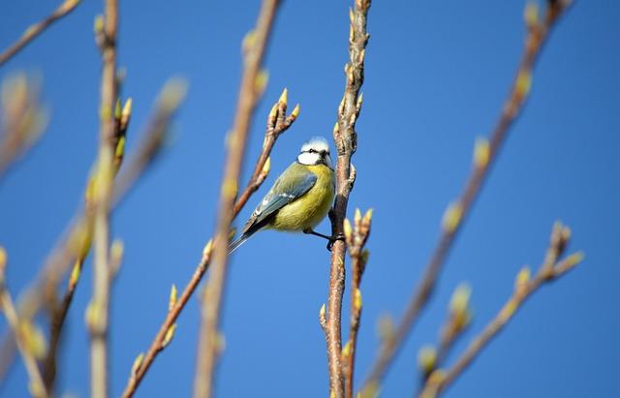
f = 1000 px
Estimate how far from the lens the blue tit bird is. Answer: The blue tit bird sits about 68.9 centimeters away.
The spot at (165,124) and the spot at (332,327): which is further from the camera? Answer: Looks like the spot at (332,327).
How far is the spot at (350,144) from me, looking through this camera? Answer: That's 51.9 centimeters.
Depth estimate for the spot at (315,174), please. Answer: Approximately 70.4 centimeters.
